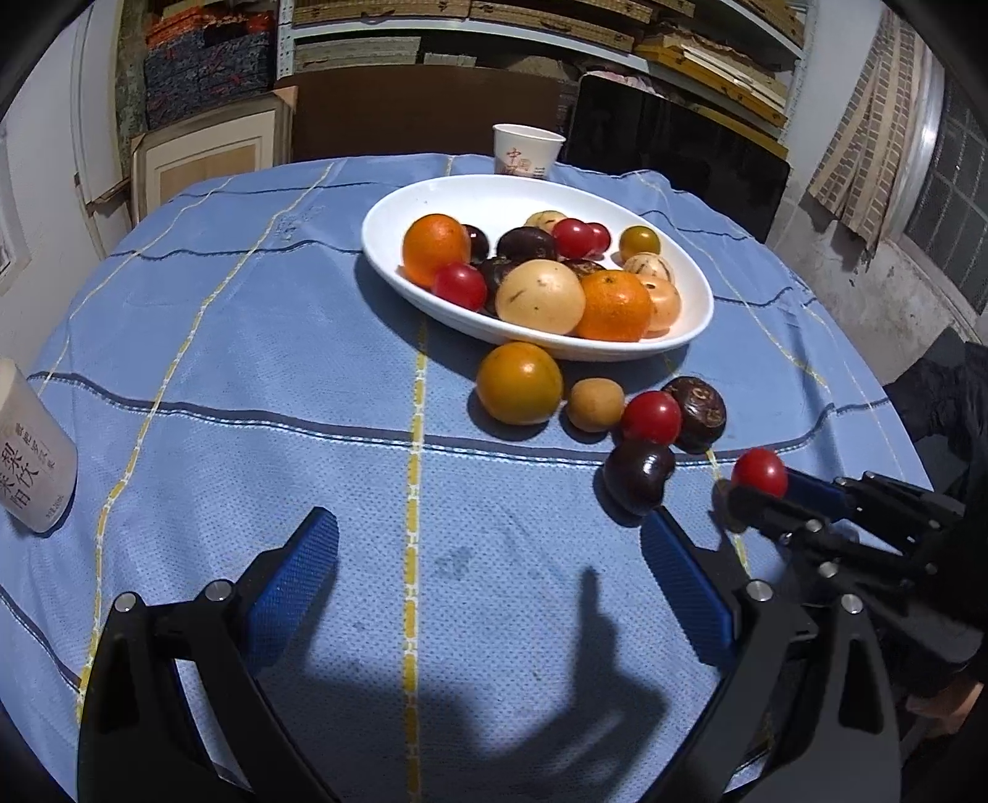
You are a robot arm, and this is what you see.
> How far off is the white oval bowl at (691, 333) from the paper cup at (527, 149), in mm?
The distance is about 247 mm.
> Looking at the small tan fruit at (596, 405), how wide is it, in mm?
Looks like 28 mm.
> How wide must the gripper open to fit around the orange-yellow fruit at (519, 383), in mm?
I'd estimate 38 mm.
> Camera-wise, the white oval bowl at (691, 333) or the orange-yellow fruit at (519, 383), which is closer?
The orange-yellow fruit is in front.
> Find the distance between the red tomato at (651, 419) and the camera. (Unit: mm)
160 mm.
